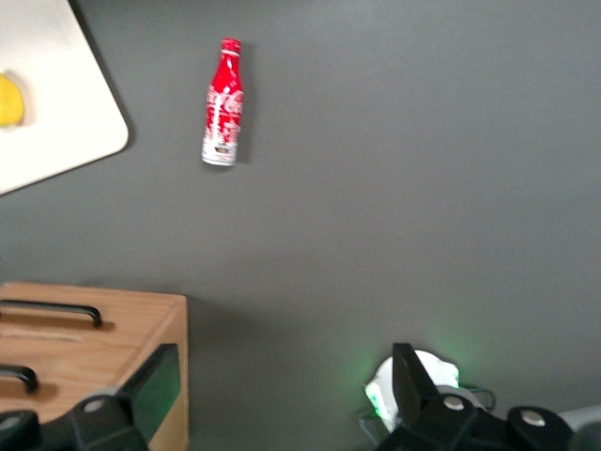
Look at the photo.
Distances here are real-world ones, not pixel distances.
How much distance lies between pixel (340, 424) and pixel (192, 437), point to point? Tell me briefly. Pixel (340, 424) and pixel (192, 437) are 12.4 inches apart.
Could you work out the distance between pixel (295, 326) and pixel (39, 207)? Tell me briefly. The estimated distance from pixel (39, 207) to pixel (295, 326) is 19.8 inches.
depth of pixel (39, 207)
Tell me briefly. Pixel (39, 207) lies at roughly 24.6 inches from the camera.
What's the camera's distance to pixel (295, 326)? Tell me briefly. Measured from the camera, pixel (295, 326) is 27.4 inches away.
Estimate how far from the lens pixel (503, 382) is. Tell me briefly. The camera sees pixel (503, 382) at a depth of 29.2 inches.
